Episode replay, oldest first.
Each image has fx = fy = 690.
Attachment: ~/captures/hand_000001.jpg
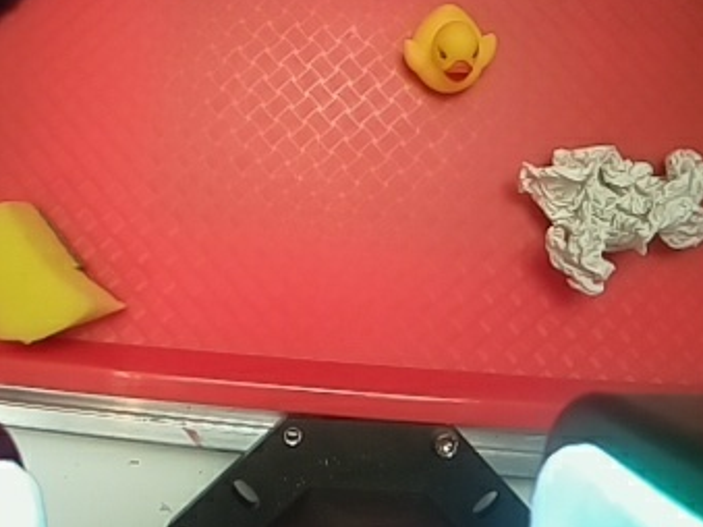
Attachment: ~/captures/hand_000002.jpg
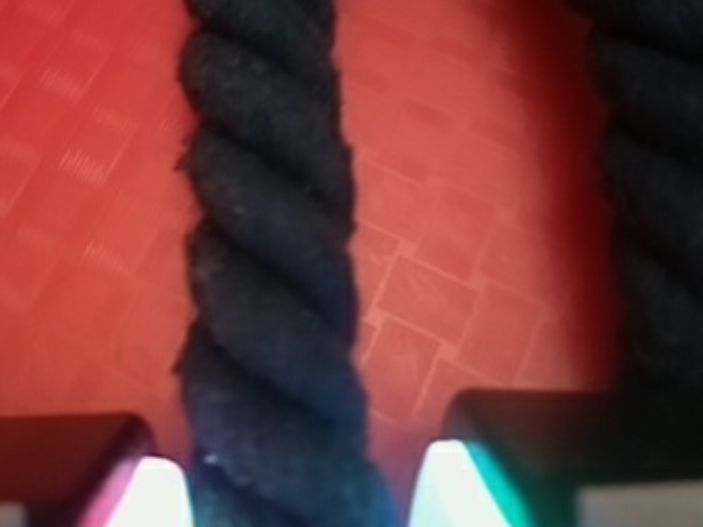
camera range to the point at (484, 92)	8.2 cm
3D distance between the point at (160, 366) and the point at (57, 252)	1.8 cm
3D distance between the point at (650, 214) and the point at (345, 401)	3.7 cm
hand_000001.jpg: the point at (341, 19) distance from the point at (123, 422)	19.1 cm
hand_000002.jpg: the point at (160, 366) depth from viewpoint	7.2 cm
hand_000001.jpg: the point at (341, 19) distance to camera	28.5 cm
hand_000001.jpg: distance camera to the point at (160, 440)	27.8 cm
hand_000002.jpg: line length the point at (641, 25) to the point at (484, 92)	1.8 cm
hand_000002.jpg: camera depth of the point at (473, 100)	8.2 cm
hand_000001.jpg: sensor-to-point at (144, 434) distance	27.7 cm
